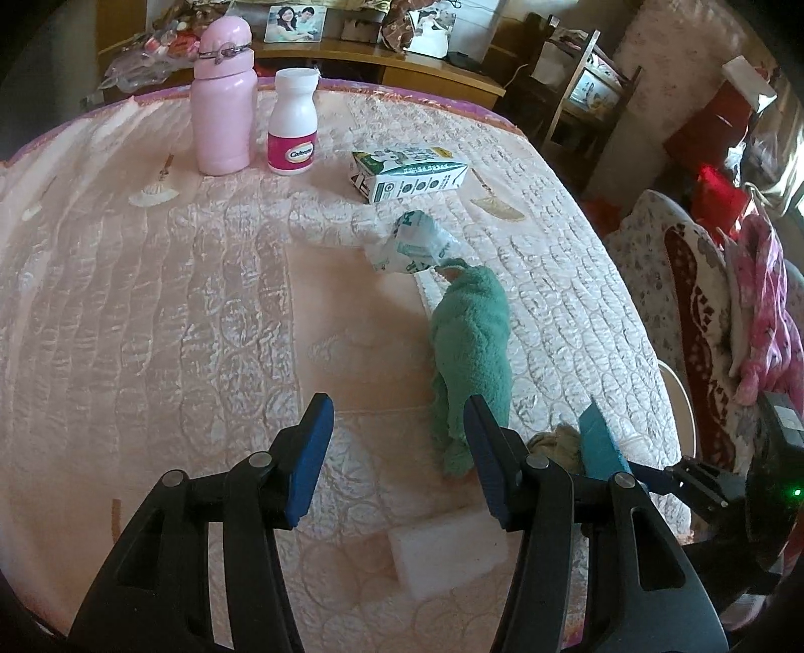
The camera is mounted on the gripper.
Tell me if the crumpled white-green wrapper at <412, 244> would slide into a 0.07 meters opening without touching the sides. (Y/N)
Y
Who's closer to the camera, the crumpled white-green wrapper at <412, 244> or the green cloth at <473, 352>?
green cloth
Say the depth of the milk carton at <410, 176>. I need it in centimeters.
26.5
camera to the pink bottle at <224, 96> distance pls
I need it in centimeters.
18.0
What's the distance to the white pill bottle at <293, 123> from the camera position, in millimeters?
225
